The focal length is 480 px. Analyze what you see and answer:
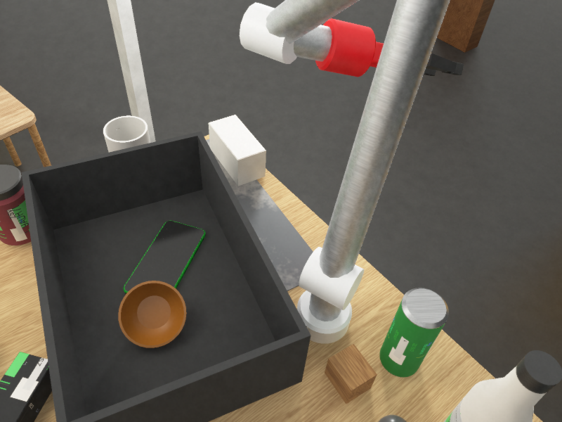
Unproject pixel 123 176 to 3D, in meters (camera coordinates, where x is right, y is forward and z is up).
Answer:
(-0.241, 0.740, 0.052)

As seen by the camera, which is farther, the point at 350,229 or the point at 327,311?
the point at 327,311

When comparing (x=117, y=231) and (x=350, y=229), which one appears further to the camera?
(x=117, y=231)

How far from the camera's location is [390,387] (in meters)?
0.615

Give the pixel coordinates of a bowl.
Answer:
(152, 314)

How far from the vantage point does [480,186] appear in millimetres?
2246

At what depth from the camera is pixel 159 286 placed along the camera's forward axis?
2.098ft

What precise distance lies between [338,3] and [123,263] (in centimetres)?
47.1

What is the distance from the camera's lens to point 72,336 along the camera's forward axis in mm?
631

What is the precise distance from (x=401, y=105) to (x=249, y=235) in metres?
0.261

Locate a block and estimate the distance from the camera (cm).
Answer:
(350,373), 58.1 cm

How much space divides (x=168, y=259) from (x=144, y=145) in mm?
173

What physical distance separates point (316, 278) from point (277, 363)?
10.8 centimetres

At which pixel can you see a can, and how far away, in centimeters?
[413,331], 54.1 centimeters

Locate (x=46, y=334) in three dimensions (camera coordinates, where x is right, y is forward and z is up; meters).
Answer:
(-0.247, 0.508, -0.130)

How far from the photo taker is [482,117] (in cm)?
262.7

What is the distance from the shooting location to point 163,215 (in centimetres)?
78.5

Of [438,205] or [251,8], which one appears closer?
[251,8]

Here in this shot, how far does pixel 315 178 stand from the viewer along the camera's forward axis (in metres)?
2.225

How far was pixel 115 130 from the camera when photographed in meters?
0.783
